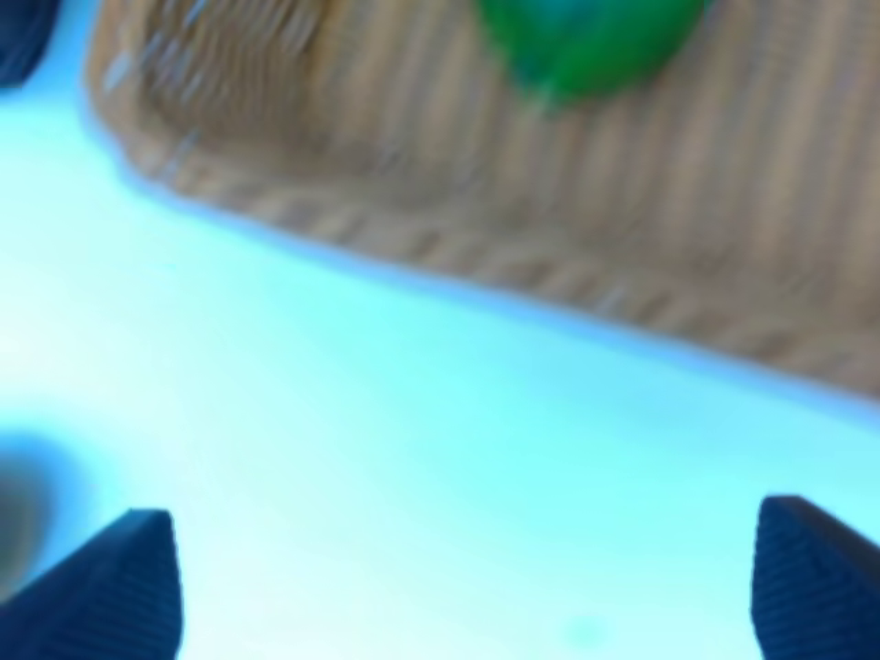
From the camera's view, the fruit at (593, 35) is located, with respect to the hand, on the right.
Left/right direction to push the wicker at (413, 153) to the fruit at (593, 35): right.
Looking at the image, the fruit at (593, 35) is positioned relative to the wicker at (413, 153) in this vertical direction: up.
